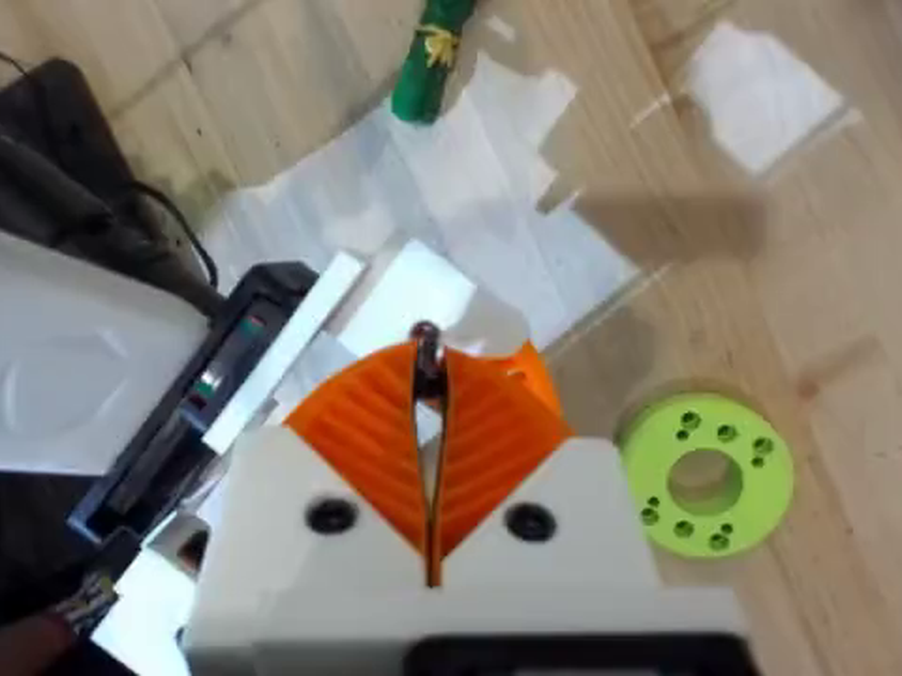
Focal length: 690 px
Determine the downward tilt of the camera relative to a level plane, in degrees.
78 deg.

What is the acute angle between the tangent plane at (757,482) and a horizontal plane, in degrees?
4 deg.

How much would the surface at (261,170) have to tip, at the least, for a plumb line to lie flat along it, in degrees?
90 deg.

